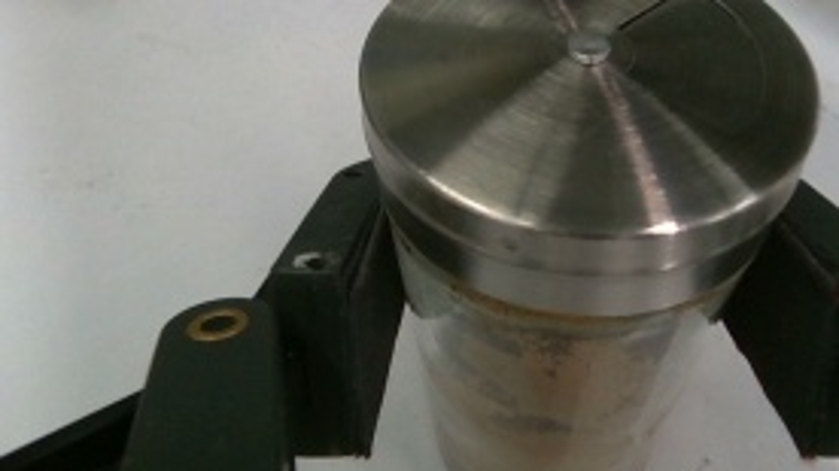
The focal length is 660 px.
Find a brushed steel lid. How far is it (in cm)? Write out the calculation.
Location: (591, 80)
Endpoints: (366, 127), (813, 127)
Apparent size = 813 - 366 = 447 px
True size ≈ 3.8 cm
Distance = focal length * true size / apparent size = 660 * 3.8 / 447 = 5.6 cm
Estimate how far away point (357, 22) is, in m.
0.244
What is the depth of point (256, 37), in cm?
23.7
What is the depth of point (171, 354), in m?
0.063
